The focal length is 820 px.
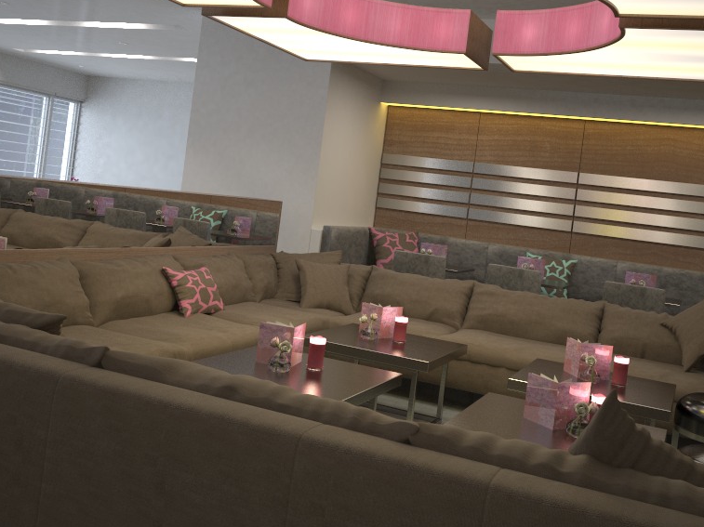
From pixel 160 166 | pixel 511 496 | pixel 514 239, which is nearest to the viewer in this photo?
pixel 511 496

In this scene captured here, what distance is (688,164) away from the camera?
651 cm

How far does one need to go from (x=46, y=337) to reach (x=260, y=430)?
76 cm

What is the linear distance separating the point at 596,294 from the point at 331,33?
363 cm

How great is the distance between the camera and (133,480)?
182cm

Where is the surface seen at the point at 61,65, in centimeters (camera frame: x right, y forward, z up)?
(-430, 1197, 293)

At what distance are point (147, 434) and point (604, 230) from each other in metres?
5.60

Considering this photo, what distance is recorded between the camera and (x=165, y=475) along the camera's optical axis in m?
1.78

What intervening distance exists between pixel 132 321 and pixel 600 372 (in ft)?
7.16

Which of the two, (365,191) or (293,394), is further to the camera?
(365,191)

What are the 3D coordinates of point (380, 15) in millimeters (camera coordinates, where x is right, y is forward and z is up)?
(147, 4108, 1267)

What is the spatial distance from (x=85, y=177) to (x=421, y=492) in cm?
1239

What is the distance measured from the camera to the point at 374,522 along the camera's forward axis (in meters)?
1.60

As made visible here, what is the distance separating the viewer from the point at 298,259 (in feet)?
17.0

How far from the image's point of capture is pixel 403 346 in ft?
13.3

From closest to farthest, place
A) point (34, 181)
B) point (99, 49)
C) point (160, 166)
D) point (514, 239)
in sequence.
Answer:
1. point (34, 181)
2. point (514, 239)
3. point (99, 49)
4. point (160, 166)

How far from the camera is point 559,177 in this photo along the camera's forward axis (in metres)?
6.89

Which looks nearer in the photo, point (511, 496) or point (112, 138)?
point (511, 496)

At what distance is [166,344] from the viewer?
11.5 ft

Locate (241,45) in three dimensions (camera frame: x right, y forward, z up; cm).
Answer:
(-91, 662, 179)

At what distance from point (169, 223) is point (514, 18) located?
222 cm

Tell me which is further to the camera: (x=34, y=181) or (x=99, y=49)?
(x=99, y=49)

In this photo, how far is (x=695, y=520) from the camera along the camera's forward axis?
146 cm
